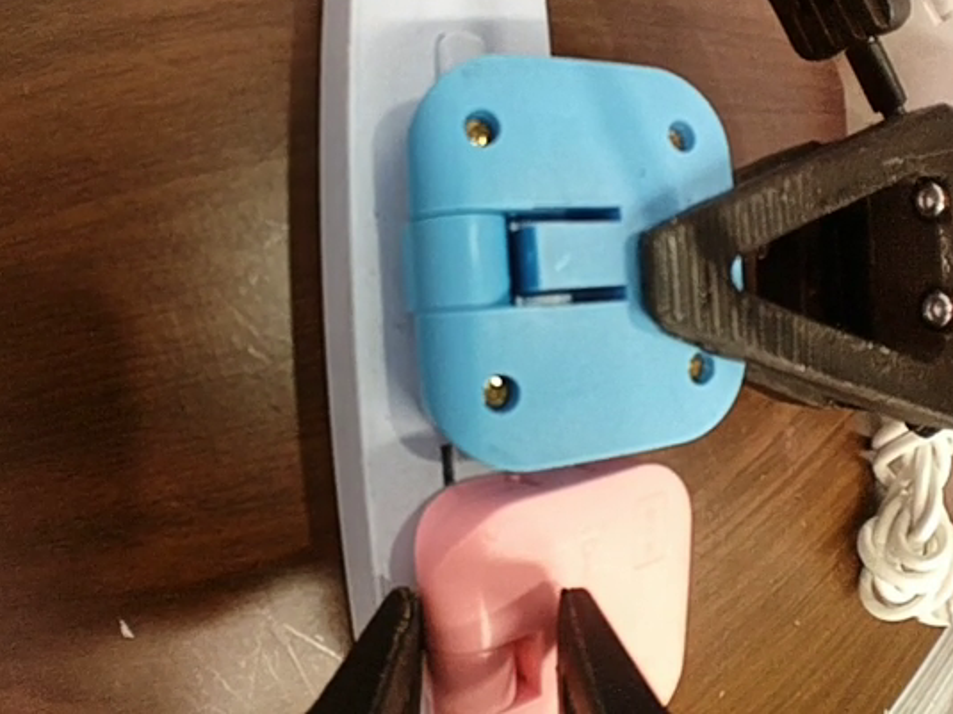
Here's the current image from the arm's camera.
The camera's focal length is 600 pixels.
<question>If a sideways scanning beam hits the white power strip near (369, 216) after the pink plug near (620, 545), is it travelling toward the left or right?</question>
<answer>left</answer>
<question>If y counts upward from the bottom of the image, does min(y of the pink plug near (620, 545), y of the white power strip near (369, 216)) equal the y of the pink plug near (620, 545)?</question>
<answer>yes</answer>
<question>Which direction, left or right, would the blue plug near (574, 145) need to go to end up on the other side of the white power strip near (369, 216) as seen by the camera?</question>
<answer>left</answer>
<question>In a top-to-bottom list of what's in the photo, would the pink plug near (620, 545) be placed ahead of the white power strip near (369, 216)?</question>
<answer>no</answer>
<question>Were the photo reflected across its vertical midline, where would the pink plug near (620, 545) end up, right or left?</question>
<answer>left</answer>
